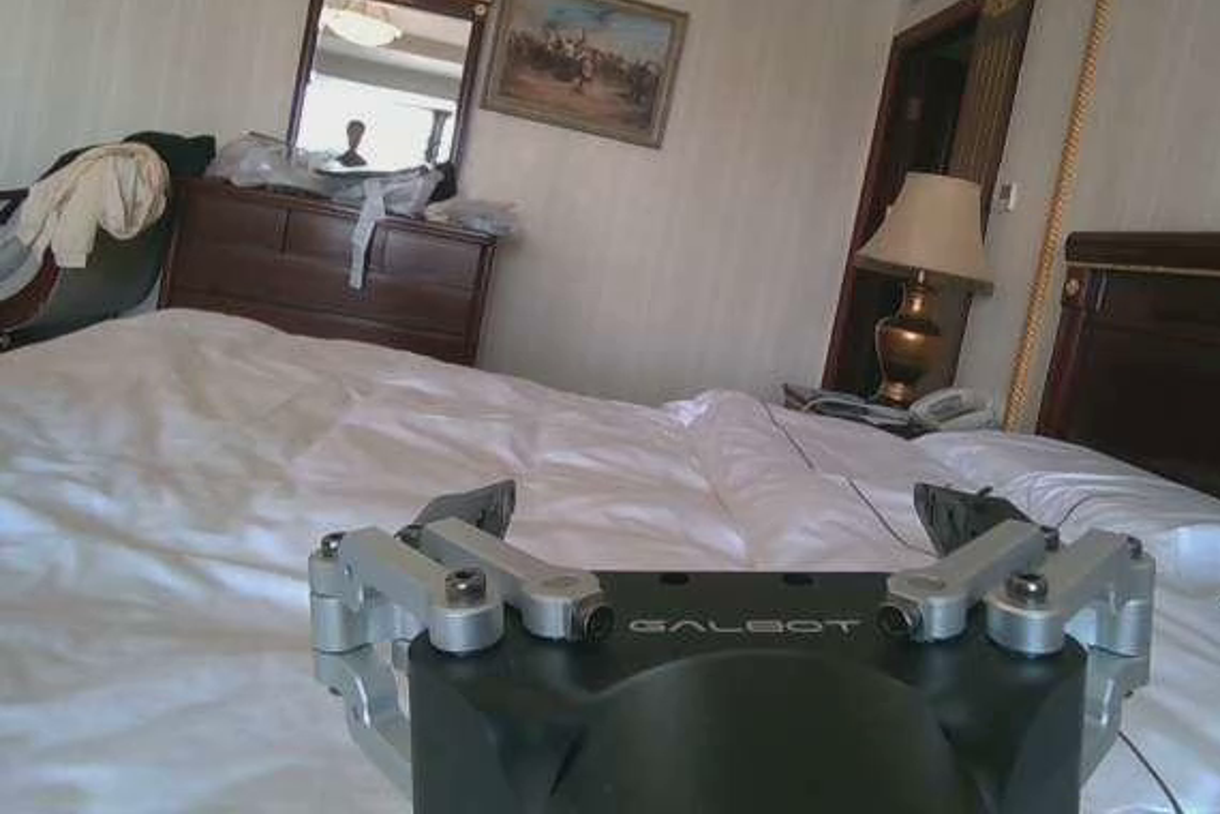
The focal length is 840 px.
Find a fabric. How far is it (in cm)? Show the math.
Position in the image: (112, 191)
Opposite edges: (67, 165), (114, 237)
Size in the image = √((114 - 67)² + (237 - 165)²) = 86 px
Actual size ≈ 28.7 cm
Distance = focal length × actual size / size in the image = 840 × 28.7 / 86 = 280.3 cm
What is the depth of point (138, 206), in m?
2.80
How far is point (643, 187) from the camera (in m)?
3.81
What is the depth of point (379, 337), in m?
3.20
